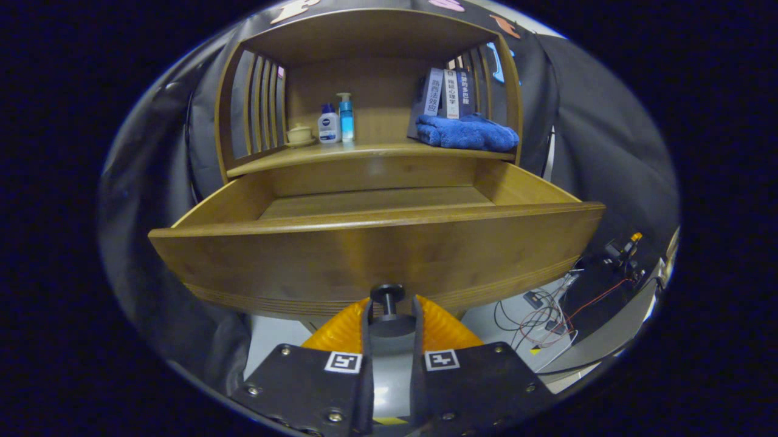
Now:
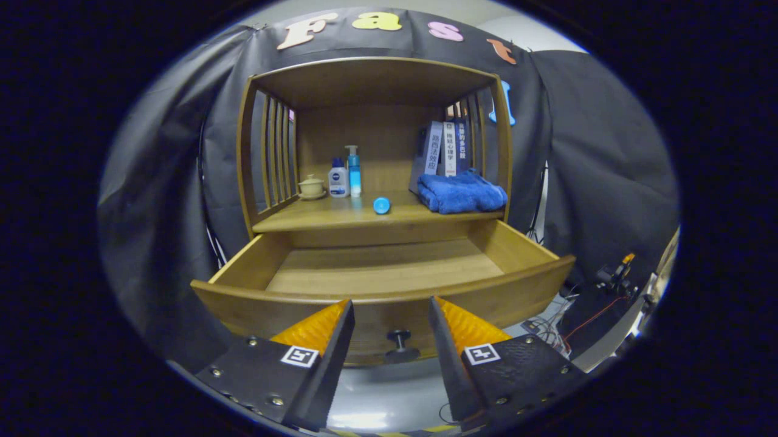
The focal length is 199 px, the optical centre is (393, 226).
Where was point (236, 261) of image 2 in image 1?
[205, 203]
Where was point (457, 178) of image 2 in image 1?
[461, 119]
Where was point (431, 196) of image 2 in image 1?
[432, 129]
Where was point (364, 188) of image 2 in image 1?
[358, 134]
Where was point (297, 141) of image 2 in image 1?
[286, 96]
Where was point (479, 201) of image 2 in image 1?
[487, 137]
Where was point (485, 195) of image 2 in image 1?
[495, 132]
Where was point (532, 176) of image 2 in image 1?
[539, 137]
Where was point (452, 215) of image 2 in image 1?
[457, 149]
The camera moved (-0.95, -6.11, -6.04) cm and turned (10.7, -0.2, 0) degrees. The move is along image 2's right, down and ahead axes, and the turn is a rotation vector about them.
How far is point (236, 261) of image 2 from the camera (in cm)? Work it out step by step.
Match in image 1: (205, 203)
Lens distortion: too large to triangulate
Estimated depth ≈ 22.5 cm
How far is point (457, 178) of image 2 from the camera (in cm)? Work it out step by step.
Match in image 1: (461, 119)
Lens distortion: too large to triangulate
Estimated depth ≈ 48.4 cm
